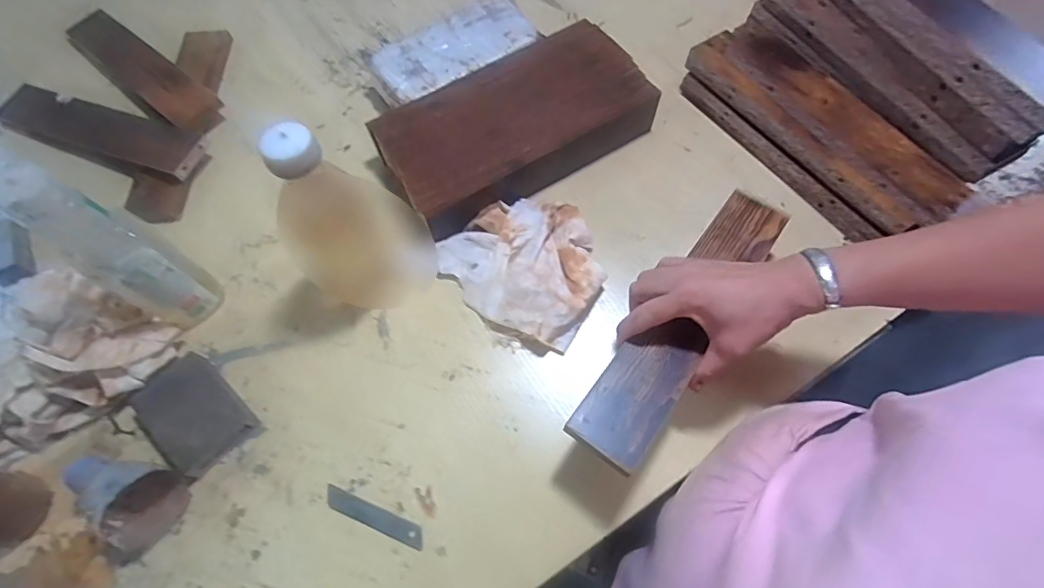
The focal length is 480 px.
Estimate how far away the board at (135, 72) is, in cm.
64.0
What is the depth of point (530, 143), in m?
0.542
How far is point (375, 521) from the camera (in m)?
0.430
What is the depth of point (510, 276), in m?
0.490
